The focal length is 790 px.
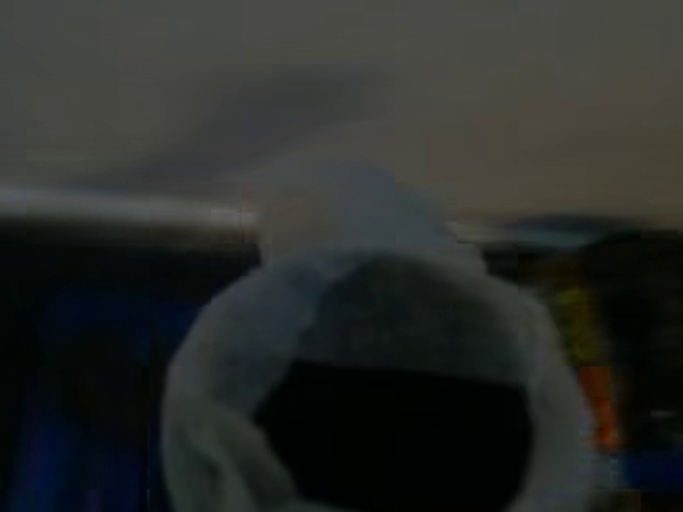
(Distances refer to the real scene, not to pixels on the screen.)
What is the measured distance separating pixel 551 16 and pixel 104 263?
47.4 centimetres

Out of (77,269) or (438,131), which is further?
(77,269)

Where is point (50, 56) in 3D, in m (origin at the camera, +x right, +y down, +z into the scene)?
(-0.146, -0.100, 0.377)

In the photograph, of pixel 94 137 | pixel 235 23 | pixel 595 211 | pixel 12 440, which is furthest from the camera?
pixel 595 211

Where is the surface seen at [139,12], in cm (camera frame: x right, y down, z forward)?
(-9.1, -11.0, 34.0)

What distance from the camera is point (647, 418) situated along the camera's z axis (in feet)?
2.634

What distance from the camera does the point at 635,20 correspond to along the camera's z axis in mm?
375

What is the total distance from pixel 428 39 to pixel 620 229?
52.2 centimetres

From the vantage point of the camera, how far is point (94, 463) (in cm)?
67.3

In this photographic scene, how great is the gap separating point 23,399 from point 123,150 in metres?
0.263

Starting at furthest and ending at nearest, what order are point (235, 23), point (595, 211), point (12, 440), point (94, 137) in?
point (595, 211) → point (12, 440) → point (94, 137) → point (235, 23)

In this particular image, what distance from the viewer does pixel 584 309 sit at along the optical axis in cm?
78.7

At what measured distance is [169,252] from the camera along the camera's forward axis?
734 mm

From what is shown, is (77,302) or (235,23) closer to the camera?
(235,23)

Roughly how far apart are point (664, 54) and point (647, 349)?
1.338ft

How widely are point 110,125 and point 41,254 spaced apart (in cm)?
24.6

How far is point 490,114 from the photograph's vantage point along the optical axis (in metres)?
0.484

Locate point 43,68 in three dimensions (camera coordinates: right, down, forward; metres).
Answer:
(-0.155, -0.098, 0.389)

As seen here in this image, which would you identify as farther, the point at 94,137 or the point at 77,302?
the point at 77,302

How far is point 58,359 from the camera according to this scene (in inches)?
26.28

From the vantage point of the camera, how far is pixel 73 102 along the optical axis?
43.6 centimetres

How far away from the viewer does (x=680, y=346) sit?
29.66 inches

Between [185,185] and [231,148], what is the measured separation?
9.5 cm
